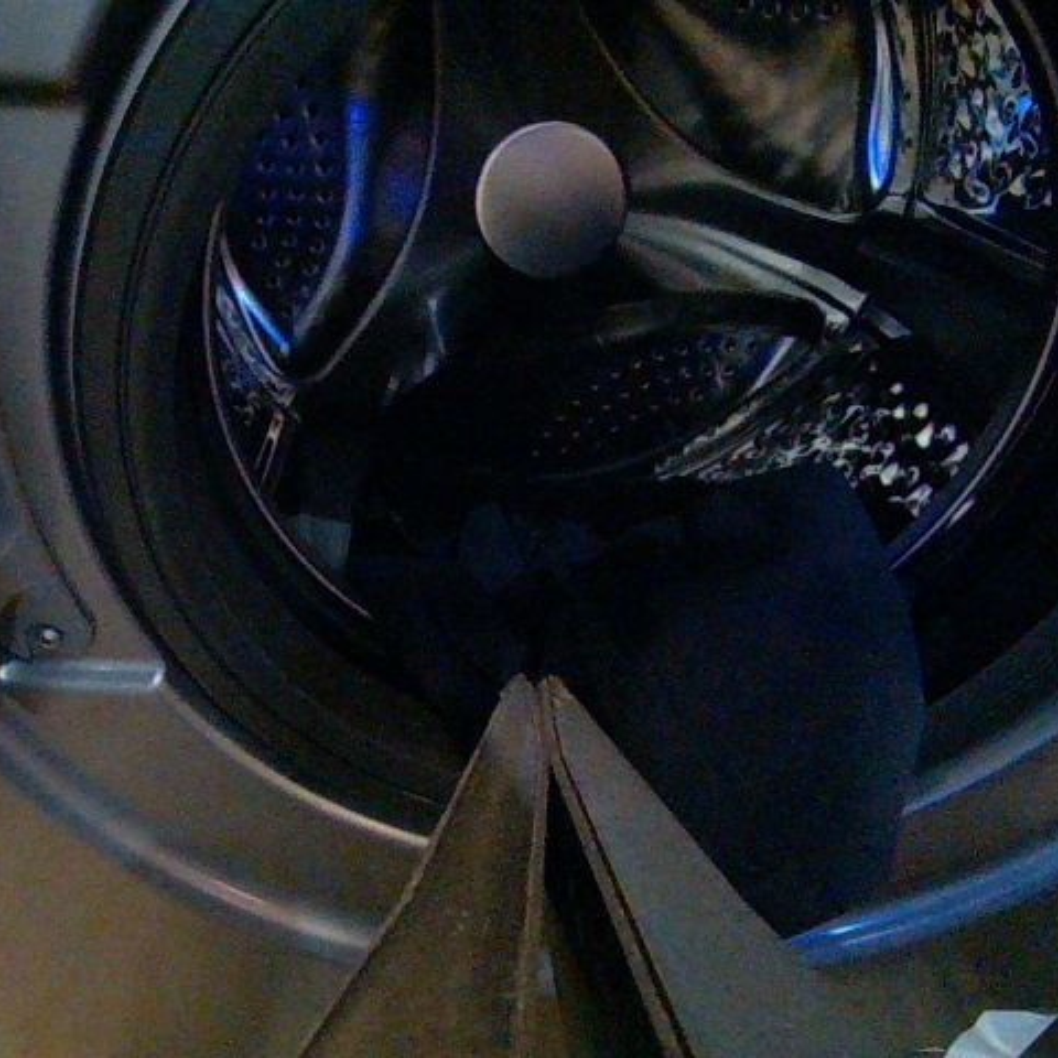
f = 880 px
Horizontally in the image, the clothes at (748, 664) is, relative to the knob at (549, 199), to the right.
In distance from the camera, the knob at (549, 199) compared with the clothes at (748, 664) is farther.
The answer for where the clothes at (748, 664) is vertically in the image relative to the knob at (549, 199) is down.
